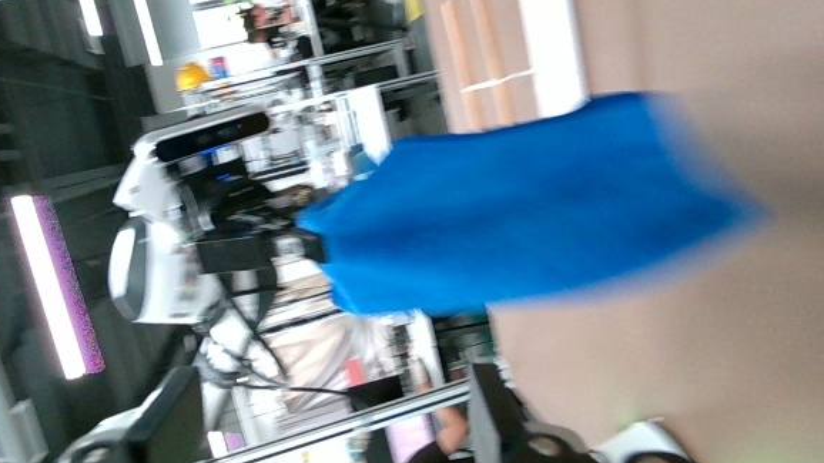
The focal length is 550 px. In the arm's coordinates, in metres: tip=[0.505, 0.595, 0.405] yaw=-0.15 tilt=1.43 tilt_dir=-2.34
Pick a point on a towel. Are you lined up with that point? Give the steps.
Towel: at (523, 214)
Spot straight below the gripper: right of the image
Gap right in the image ≈ -0.067 m
Gap up in the image ≈ -0.077 m
Image right, in the arm's axes = (cos(yaw), sin(yaw)) = (cos(-0.15), sin(-0.15)) = (0.989, -0.149)
Image up, in the arm's axes = (-sin(yaw), cos(yaw)) = (0.149, 0.989)
Move = gap right × image right + gap up × image up = -0.067 × (0.989, -0.149) + (-0.077) × (0.149, 0.989) = (-0.078, -0.066) m
Goal = tip + move = (0.505, 0.595) + (-0.078, -0.066) = (0.427, 0.529) m
Distance to move = √((-0.078)² + (-0.066)²) = 0.102 m
Lined up (within 0.02 m)? 0.102 ≥ 0.02, so no
